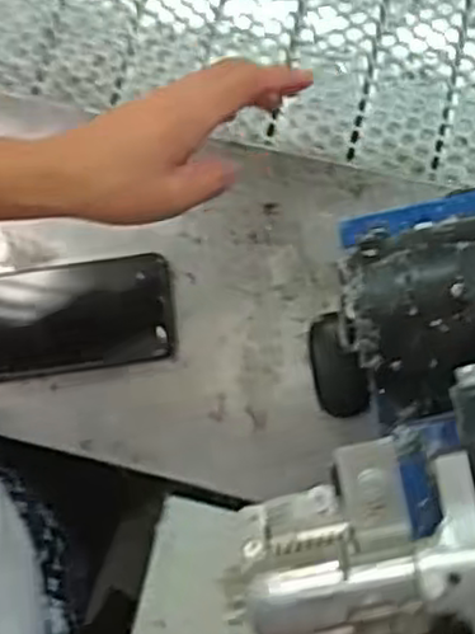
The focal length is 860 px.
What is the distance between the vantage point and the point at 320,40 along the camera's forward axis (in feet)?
2.197

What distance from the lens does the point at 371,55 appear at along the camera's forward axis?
66.0cm

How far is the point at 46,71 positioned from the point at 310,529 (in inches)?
17.74

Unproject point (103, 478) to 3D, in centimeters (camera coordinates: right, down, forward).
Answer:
(-12.8, 15.5, 89.6)

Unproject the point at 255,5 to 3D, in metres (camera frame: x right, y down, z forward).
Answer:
(0.015, -0.254, 0.682)

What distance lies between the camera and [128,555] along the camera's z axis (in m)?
0.779

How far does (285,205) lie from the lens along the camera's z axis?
630mm

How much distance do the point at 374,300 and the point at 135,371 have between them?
238mm

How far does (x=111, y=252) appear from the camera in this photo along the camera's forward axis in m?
0.649

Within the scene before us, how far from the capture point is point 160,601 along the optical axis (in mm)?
627

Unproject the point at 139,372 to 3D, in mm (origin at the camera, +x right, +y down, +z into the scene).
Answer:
(-68, 38, 642)

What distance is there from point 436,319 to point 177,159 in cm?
16.2

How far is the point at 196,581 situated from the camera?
627 millimetres

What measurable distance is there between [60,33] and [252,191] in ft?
0.706

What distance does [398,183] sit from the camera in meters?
0.613

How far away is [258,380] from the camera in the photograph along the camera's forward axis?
0.625m
